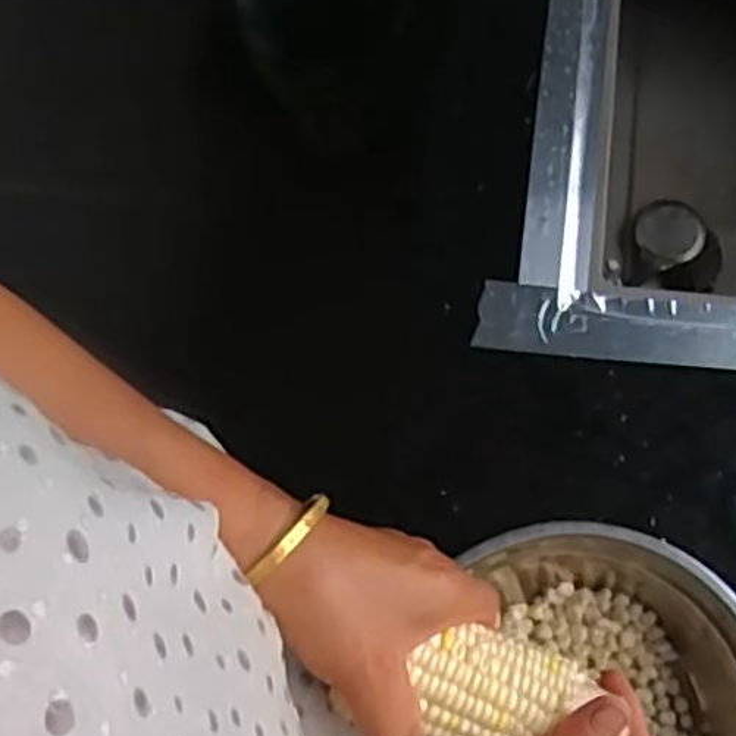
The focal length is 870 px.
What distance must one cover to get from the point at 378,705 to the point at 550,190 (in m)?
0.388

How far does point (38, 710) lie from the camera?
18.2 centimetres

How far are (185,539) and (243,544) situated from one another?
2.58 inches

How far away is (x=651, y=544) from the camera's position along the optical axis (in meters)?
0.463

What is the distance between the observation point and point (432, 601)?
0.362 metres

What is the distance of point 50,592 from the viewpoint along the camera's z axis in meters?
0.197

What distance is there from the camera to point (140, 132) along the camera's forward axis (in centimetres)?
143.2

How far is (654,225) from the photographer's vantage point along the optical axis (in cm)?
78.9

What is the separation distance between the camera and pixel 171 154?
1.416 m

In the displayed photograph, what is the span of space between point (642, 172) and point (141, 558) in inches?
29.20

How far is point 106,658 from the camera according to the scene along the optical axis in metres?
0.204

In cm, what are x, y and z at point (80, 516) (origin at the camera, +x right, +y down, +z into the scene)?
(-6.6, 3.5, 21.7)

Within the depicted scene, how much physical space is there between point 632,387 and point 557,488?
8.5cm

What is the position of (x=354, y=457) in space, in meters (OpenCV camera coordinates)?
(-0.004, 0.058, 0.565)

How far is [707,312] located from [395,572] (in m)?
0.328

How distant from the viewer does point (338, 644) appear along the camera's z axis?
34.4cm

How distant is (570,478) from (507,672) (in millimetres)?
189

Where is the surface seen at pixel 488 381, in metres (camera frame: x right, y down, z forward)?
(0.084, 0.009, 0.572)
